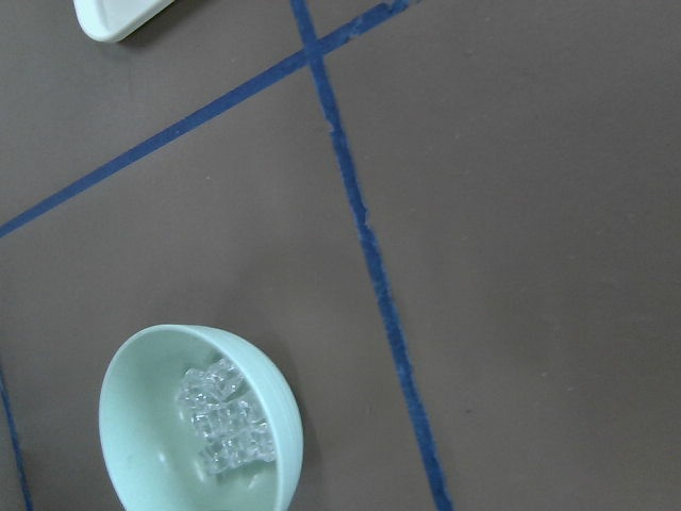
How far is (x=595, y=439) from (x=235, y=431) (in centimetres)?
20.6

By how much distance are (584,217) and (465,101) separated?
0.079 metres

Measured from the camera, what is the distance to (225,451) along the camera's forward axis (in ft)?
1.037

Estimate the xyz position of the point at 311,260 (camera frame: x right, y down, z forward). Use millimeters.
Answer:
(-18, 4, 290)

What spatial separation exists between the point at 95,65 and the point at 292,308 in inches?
9.60

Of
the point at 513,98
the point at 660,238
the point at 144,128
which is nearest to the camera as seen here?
the point at 660,238

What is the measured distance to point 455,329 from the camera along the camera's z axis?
9.93 inches

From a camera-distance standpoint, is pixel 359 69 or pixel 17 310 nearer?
pixel 359 69

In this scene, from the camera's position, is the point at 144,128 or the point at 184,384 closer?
the point at 184,384

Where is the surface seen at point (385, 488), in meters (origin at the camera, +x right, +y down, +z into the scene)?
(0.025, 0.132, 0.276)

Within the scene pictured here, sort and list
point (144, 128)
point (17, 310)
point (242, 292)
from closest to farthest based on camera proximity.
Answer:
point (242, 292) < point (144, 128) < point (17, 310)

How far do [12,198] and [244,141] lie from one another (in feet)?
0.852

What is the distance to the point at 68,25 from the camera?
0.382m

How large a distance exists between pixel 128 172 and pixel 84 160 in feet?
0.167

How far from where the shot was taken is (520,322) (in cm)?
23.7

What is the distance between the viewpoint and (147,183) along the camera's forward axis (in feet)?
1.150

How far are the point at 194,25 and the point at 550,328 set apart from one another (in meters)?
0.283

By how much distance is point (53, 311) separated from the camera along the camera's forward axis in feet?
1.348

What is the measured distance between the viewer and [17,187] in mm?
425

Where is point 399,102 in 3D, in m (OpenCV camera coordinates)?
(0.030, -0.079, 0.259)

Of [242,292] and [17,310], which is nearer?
[242,292]

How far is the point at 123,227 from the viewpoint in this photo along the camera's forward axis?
0.365 meters

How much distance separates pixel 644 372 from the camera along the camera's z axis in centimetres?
21.4
